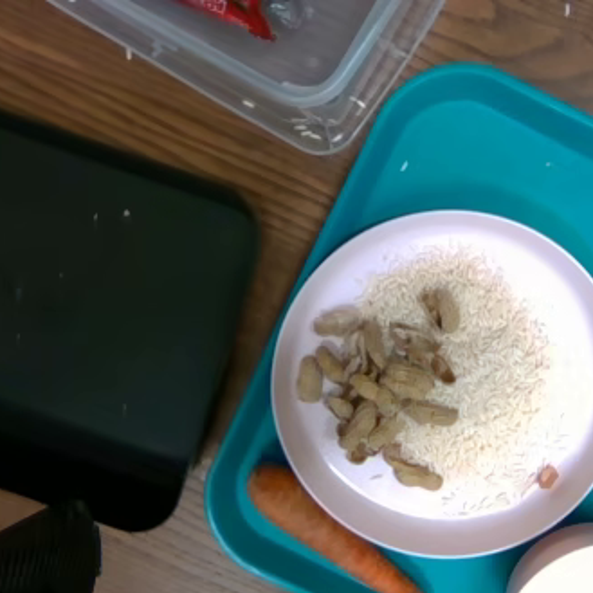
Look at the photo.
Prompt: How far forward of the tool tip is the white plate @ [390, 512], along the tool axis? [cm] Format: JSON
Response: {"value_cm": 18.0}

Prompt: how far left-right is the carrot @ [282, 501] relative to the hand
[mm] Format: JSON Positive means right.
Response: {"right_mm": -51}

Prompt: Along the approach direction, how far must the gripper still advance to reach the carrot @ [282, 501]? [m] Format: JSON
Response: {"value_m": 0.169}

